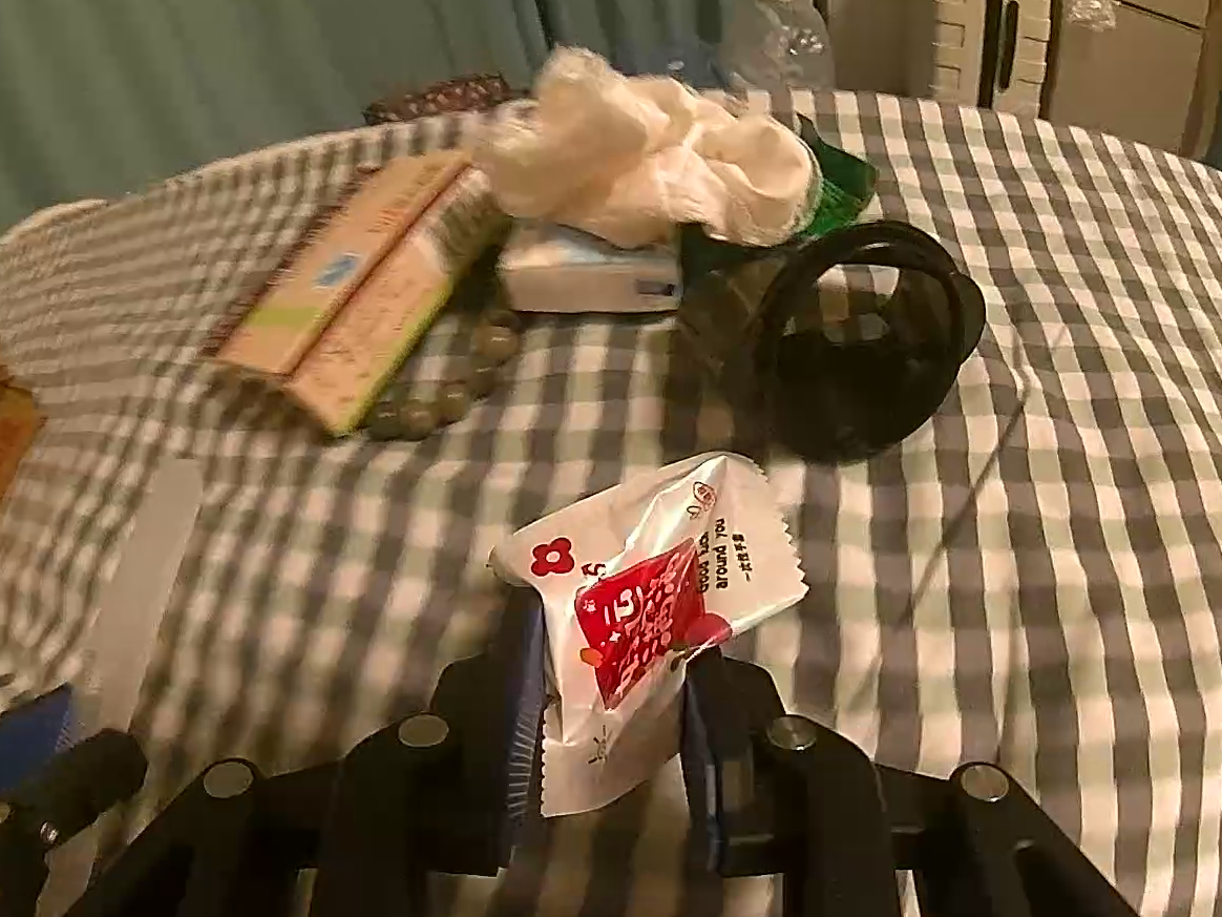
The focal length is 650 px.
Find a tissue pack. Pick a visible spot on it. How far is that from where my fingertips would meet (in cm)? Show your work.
Where the fingertips would meet: pixel (609, 618), depth ~ 12.9 cm
Tissue pack: pixel (596, 278), depth ~ 17.9 cm
Ahead = object depth - fingertip depth = 17.9 - 12.9 = 5.0 cm
Right of the fingertips ~ -0.3 cm
Down from the fingertips ~ -8.2 cm
Distance = sqrt(ahead**2 + right**2 + down**2) = sqrt(5.0**2 + (-0.3)**2 + (-8.2)**2) = 9.6 cm
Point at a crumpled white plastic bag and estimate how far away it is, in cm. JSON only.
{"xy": [659, 158], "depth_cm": 15.4}
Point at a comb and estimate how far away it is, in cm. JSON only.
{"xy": [155, 557], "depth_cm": 17.8}
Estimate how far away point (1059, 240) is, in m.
0.180
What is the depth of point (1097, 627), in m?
0.108
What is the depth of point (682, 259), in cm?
17.2
